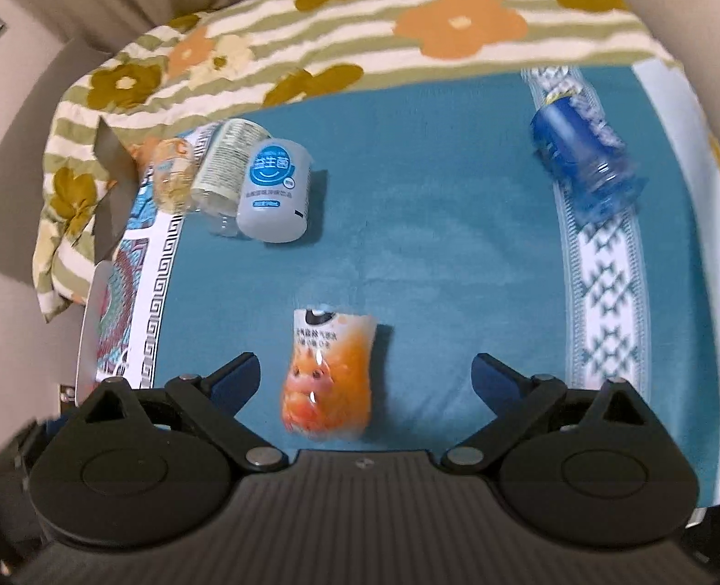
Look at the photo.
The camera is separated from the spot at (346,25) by 641 mm.
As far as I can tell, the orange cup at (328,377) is 203 mm from the camera.
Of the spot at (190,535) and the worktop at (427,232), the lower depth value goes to the spot at (190,535).
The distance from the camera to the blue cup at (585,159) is 181 mm.
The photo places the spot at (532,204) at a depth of 241 mm.
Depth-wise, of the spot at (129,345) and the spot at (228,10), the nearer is the spot at (129,345).
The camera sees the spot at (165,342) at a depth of 328 mm.
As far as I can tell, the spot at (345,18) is 650 mm from the camera.
